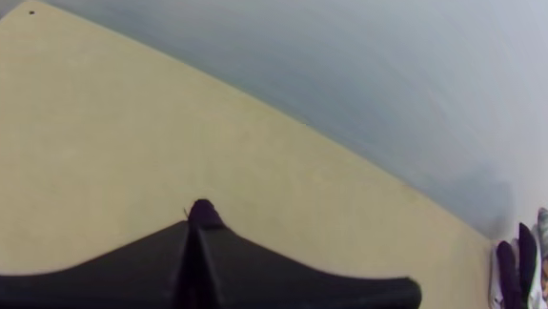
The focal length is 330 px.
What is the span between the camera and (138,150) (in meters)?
0.266

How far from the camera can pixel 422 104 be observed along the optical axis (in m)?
0.530

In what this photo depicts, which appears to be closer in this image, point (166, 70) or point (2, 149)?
point (2, 149)

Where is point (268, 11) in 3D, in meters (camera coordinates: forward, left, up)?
(0.435, 0.001, 0.199)

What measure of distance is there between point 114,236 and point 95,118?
111mm

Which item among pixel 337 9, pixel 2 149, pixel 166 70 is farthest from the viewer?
pixel 337 9

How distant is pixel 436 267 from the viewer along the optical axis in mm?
434

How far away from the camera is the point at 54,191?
0.203 metres

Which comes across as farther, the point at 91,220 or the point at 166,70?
the point at 166,70

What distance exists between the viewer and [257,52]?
48.2cm

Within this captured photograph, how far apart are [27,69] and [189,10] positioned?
0.852 feet

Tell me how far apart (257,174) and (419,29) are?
1.090ft

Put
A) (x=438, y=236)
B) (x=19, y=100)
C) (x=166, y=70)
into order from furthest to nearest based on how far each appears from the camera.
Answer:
(x=438, y=236)
(x=166, y=70)
(x=19, y=100)

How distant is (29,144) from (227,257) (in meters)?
0.231

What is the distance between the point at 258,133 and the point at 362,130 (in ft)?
0.911

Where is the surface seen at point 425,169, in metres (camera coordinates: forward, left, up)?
(0.636, -0.320, -0.032)

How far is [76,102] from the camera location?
25.4 cm

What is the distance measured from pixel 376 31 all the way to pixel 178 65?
290mm

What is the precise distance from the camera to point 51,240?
18.4 centimetres

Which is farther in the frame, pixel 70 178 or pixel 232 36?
pixel 232 36

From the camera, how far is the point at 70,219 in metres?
0.200

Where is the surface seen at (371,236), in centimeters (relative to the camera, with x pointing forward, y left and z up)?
(38.0, -12.1, -9.7)

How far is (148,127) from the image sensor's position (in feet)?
0.934
